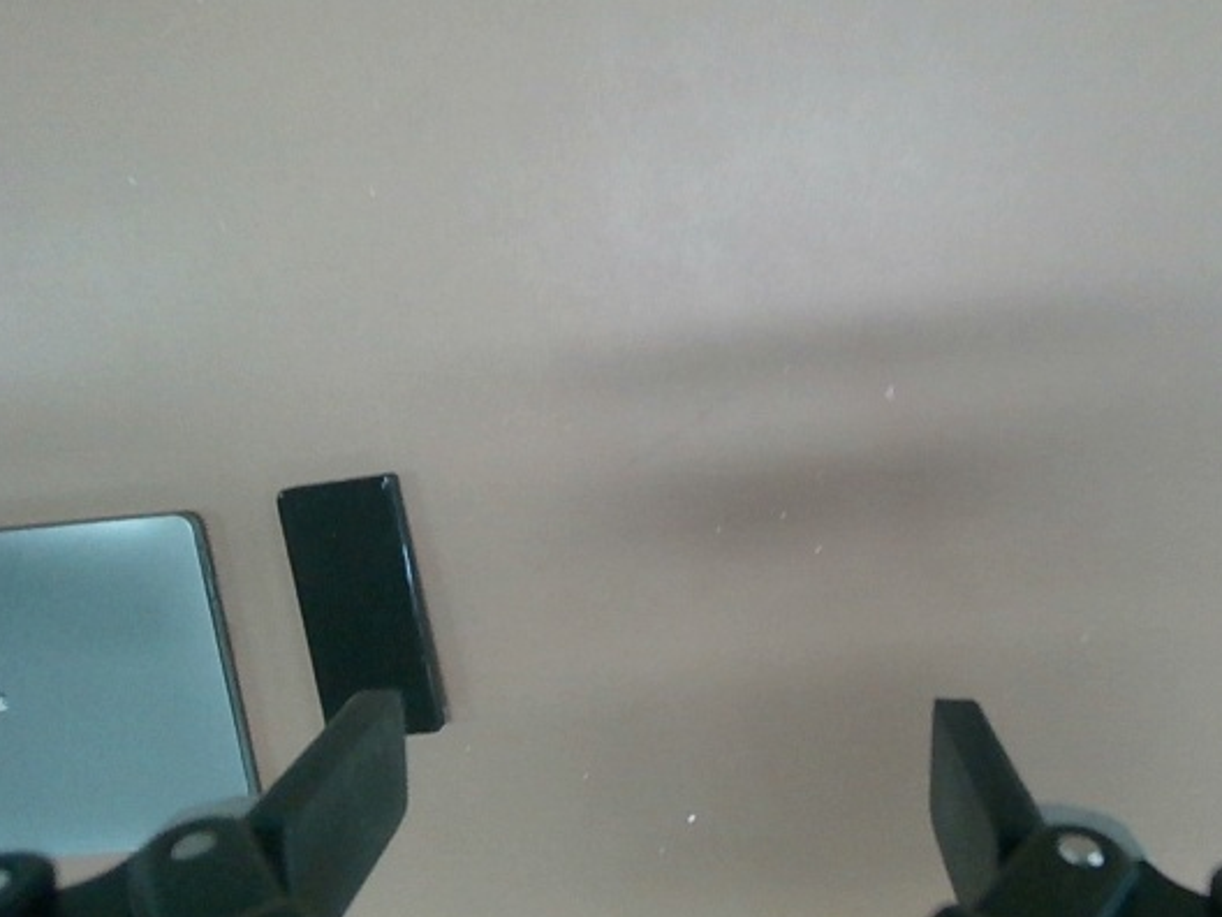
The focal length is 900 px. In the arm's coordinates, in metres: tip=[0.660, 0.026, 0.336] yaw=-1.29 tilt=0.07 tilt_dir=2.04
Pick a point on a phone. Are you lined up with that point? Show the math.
Phone: pixel (364, 596)
Going straight down, the gripper lands at: (753, 419)
Error right in the picture ≈ -0.232 m
Error up in the picture ≈ -0.105 m
Picture right, in the arm's axes = (cos(yaw), sin(yaw)) = (cos(-1.29), sin(-1.29)) = (0.277, -0.961)
Picture up, in the arm's axes = (-sin(yaw), cos(yaw)) = (0.961, 0.277)
Move = error right · picture right + error up · picture up = -0.232 · (0.277, -0.961) + (-0.105) · (0.961, 0.277) = (-0.165, 0.194) m
Goal = tip + move = (0.660, 0.026) + (-0.165, 0.194) = (0.495, 0.220) m
Length of the move = √((-0.165)² + 0.194²) = 0.255 m
Lined up (within 0.02 m)? 0.255 ≥ 0.02, so no
